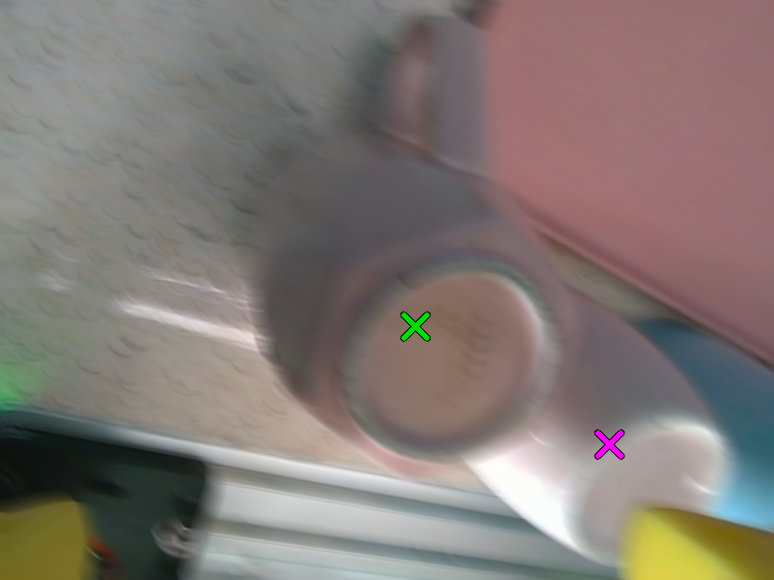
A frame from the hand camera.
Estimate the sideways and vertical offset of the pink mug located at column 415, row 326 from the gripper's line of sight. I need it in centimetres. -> 1.2 to the right, then 2.5 up
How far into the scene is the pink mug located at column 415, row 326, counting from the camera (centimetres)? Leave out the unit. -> 10.7
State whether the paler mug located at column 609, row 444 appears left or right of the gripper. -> right
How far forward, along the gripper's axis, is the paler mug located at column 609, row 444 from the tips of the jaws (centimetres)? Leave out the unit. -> 4.9
